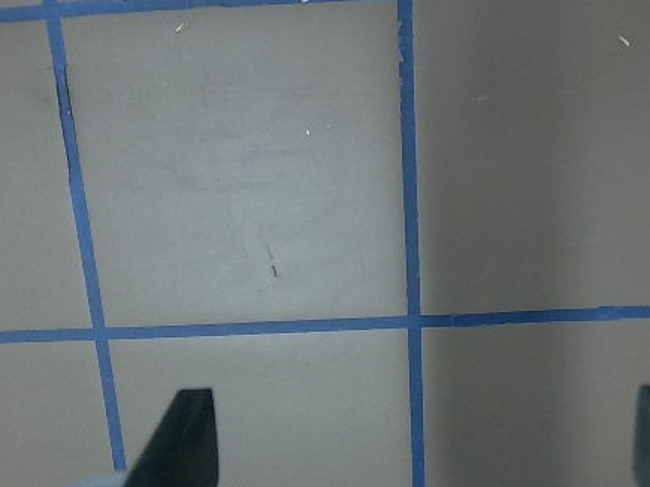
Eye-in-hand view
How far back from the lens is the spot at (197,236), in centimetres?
Around 52.2 cm.
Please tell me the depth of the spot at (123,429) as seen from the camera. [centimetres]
Around 57.4 cm.
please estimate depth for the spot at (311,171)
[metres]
Around 0.500 m.
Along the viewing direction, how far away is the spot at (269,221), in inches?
Around 20.2 in.
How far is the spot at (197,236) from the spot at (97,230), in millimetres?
Around 74 mm.
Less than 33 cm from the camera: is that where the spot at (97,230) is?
No.
